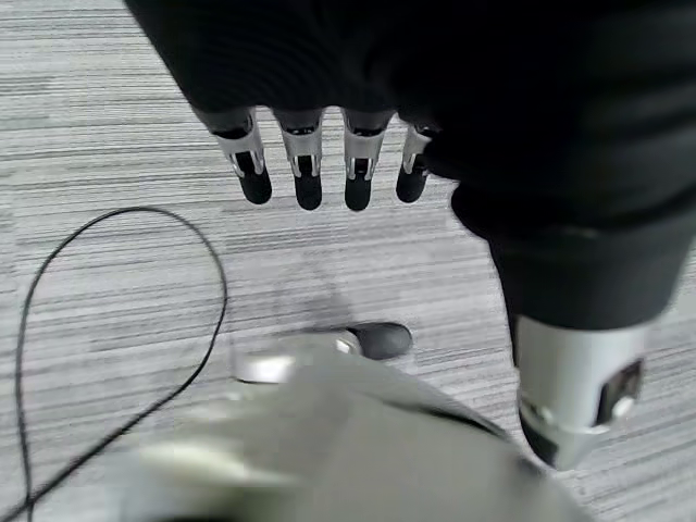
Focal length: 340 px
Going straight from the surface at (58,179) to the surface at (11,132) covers 5 inches.
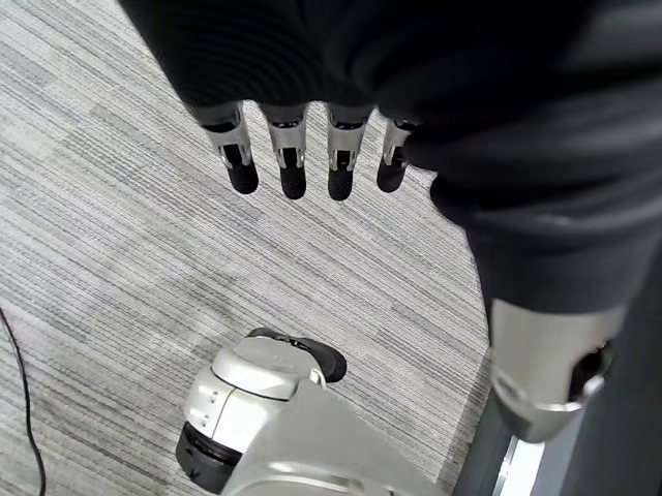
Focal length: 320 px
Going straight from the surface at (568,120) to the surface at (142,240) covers 26 inches.
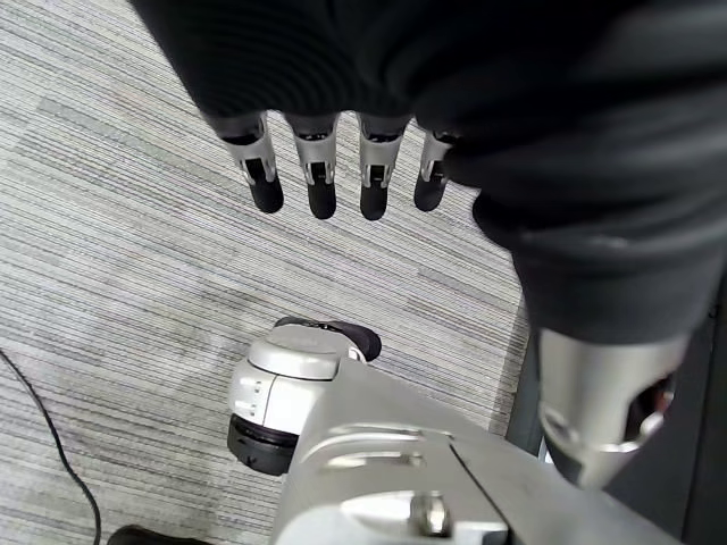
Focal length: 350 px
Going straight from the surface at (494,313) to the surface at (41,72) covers 35 inches.
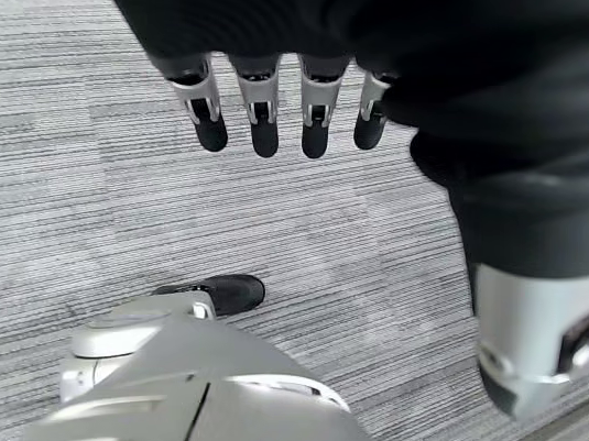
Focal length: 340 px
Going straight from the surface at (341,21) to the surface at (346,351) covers 26 inches.
